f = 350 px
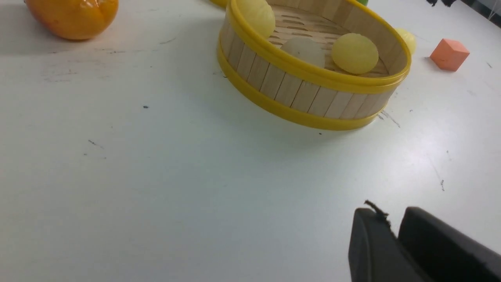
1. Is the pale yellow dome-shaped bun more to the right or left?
right
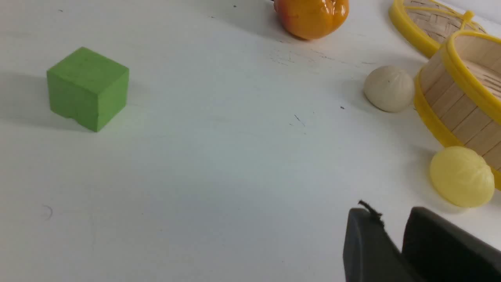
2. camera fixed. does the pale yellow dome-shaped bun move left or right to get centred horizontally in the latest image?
left
